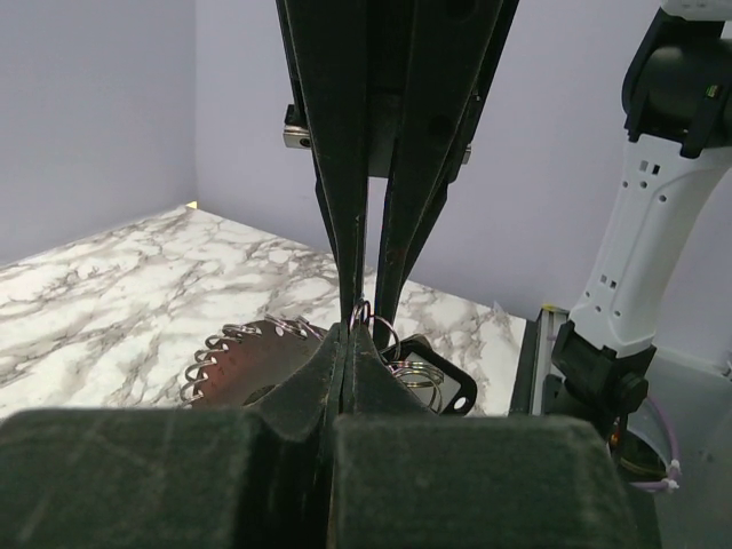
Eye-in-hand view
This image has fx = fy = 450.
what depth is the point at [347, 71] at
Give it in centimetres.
12.2 centimetres or so.
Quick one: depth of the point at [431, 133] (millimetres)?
130 millimetres or so.
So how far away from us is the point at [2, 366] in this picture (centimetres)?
Roughly 46.7 centimetres from the viewpoint.
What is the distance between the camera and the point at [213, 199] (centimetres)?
The point at [213, 199] sits about 96.3 centimetres away.
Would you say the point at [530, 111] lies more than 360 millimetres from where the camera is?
Yes
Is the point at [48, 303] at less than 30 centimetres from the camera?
No
